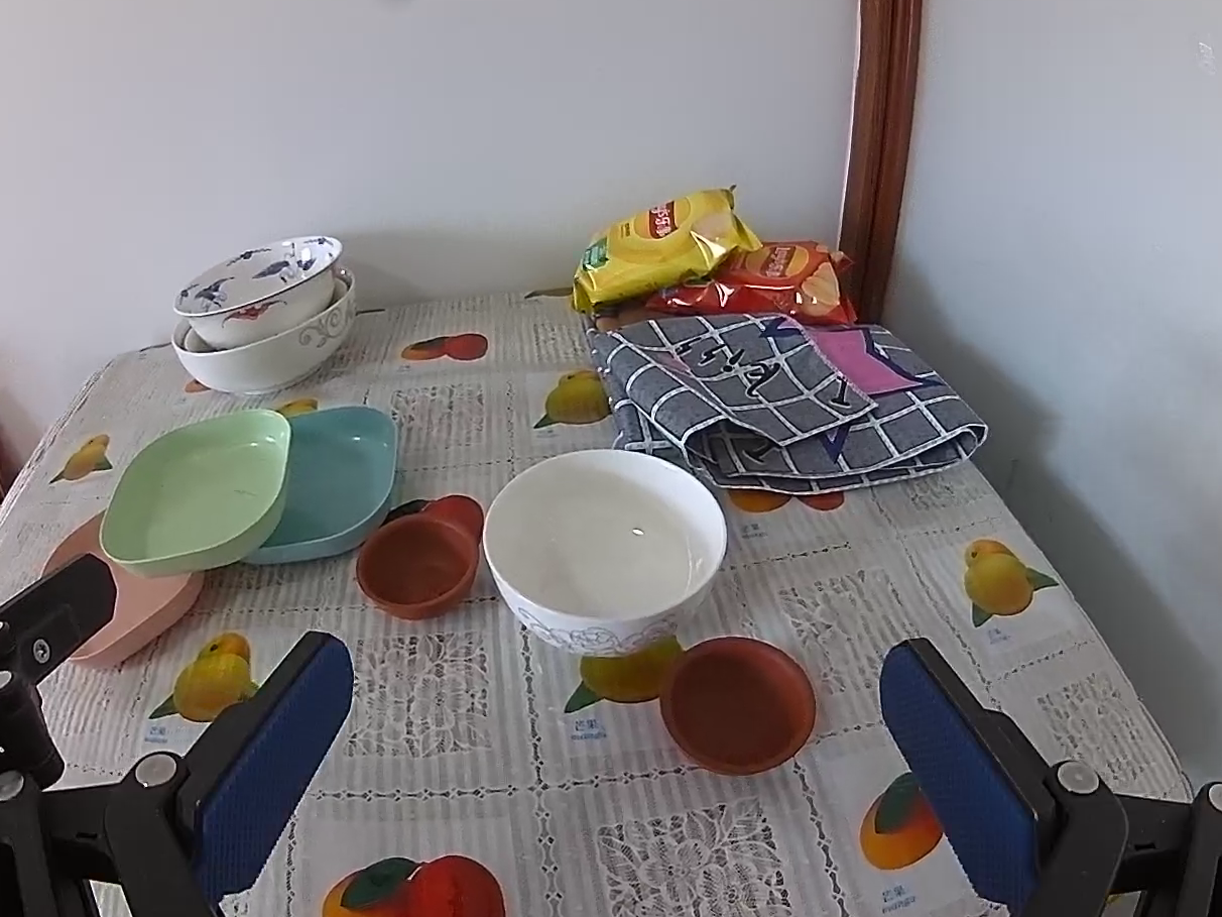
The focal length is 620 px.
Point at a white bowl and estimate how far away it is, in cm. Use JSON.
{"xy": [602, 547], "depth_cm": 36.1}
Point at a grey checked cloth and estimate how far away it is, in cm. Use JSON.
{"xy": [753, 400], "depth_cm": 45.3}
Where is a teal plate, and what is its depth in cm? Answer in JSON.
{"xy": [344, 451], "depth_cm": 44.3}
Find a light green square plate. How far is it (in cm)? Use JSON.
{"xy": [199, 496], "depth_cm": 36.4}
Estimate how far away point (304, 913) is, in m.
0.199
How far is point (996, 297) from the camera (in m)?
0.526
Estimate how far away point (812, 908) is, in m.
0.212
